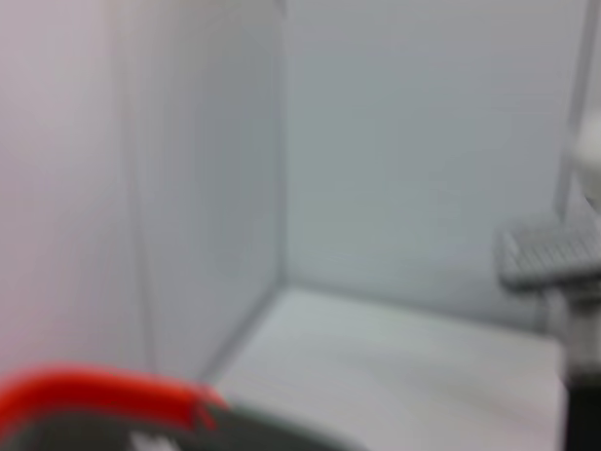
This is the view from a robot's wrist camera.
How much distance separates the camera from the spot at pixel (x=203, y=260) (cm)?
66.5 cm
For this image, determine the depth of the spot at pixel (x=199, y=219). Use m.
0.645 m
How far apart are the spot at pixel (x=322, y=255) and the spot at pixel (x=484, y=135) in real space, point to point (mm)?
292 mm
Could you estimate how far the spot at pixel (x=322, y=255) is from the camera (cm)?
90.2 cm
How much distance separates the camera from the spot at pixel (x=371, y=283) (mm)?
894 mm
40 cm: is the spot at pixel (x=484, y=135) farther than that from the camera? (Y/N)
Y
